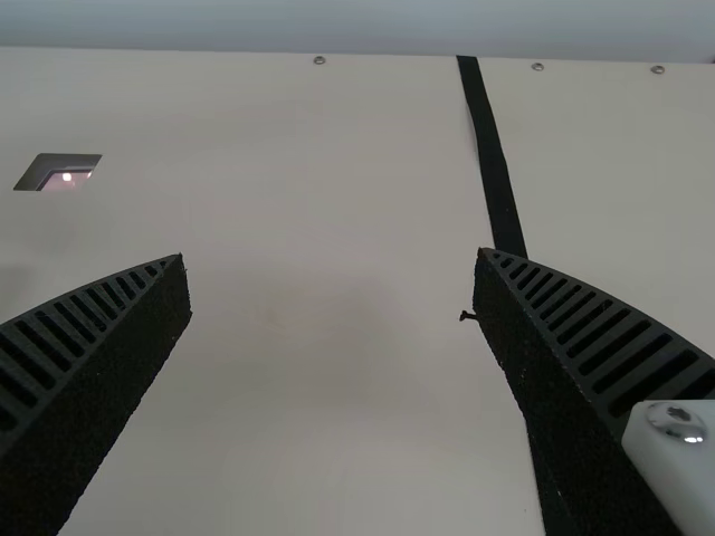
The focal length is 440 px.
The range from the camera to the point at (403, 372) is 0.285 meters.
When the point at (427, 143) and the point at (126, 74) are compared by camera distance, the farther is the point at (126, 74).
The camera's distance to the point at (101, 296) is greater than its distance to the point at (621, 388) by 0.026 meters.
From the viewpoint of this photo, the point at (143, 519) is 0.236 meters away.
Measured in 3D, the distance from the point at (427, 143) to the point at (126, 74) is 0.359 meters.
The real-world distance between the point at (403, 372) and the point at (632, 343) is approximately 0.217 meters.
Seen from the camera, the point at (632, 343) lies at a depth of 0.076 meters.
